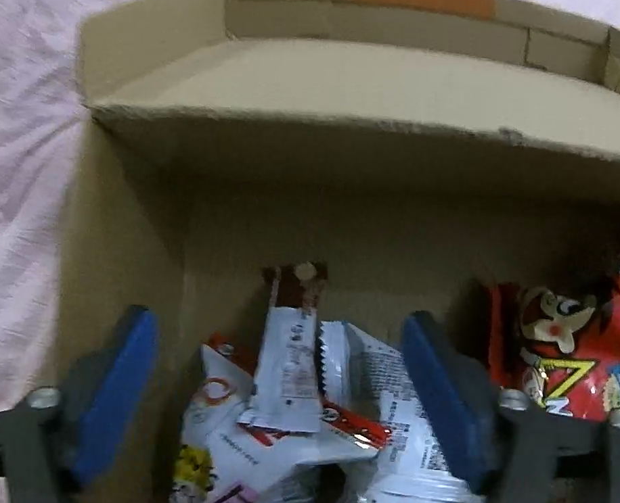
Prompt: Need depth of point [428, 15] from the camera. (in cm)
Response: around 23 centimeters

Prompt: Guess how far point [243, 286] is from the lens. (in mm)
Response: around 205 millimeters

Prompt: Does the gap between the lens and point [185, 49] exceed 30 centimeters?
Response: no

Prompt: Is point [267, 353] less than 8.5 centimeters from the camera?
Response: no

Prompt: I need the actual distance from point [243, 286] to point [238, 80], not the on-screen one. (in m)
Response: around 0.10 meters

